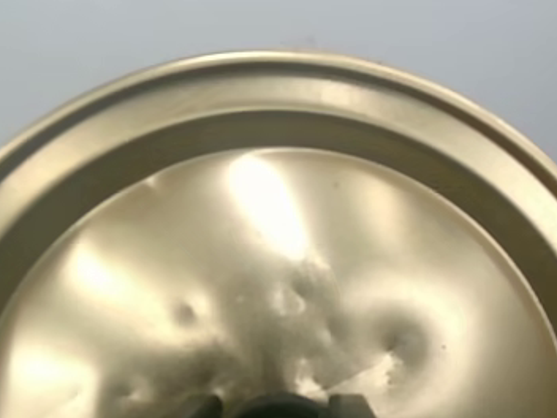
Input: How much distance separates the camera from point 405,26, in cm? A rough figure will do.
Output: 48 centimeters.
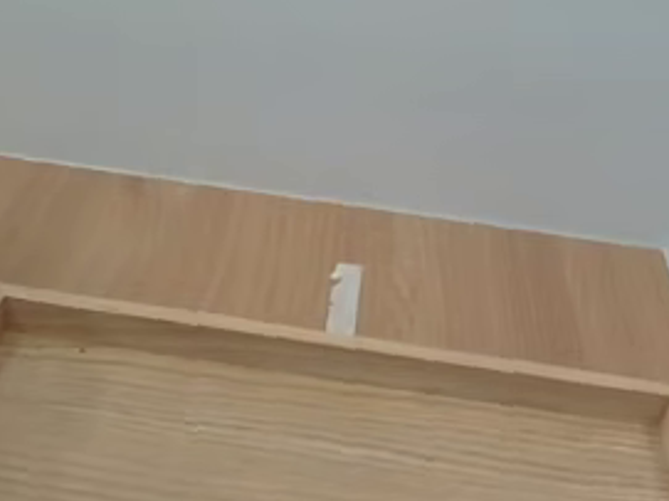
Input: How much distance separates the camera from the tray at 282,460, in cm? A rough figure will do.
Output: 31 centimeters.
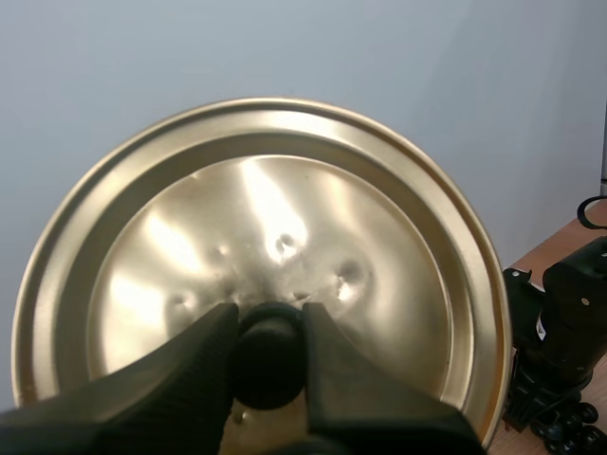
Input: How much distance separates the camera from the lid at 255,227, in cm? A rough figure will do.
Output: 14 centimeters.
